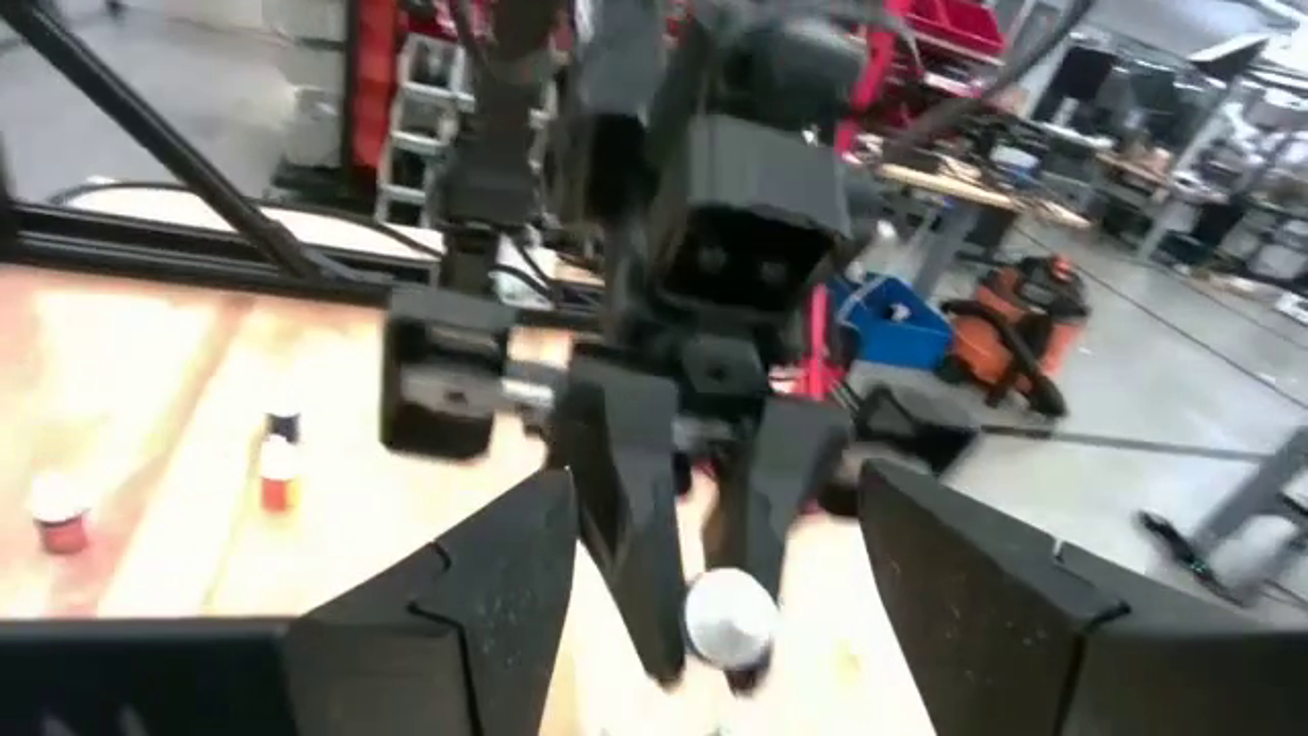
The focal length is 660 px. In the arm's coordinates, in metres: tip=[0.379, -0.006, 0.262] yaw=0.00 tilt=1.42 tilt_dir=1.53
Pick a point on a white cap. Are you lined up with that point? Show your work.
White cap: at (728, 612)
Where the gripper would land if lowered vertically: below the picture
Offset right in the picture ≈ 0.015 m
Offset up in the picture ≈ 0.012 m
Picture right, in the arm's axes = (cos(yaw), sin(yaw)) = (cos(0.00), sin(0.00)) = (1.000, 0.000)
Picture up, in the arm's axes = (-sin(yaw), cos(yaw)) = (0.000, 1.000)
Move = offset right · picture right + offset up · picture up = 0.015 · (1.000, 0.000) + 0.012 · (0.000, 1.000) = (0.015, 0.012) m
New position = tip + move = (0.379, -0.006) + (0.015, 0.012) = (0.394, 0.006) m
Distance to move = √(0.015² + 0.012²) = 0.019 m
Lined up (within 0.02 m)? 0.019 < 0.02, so yes
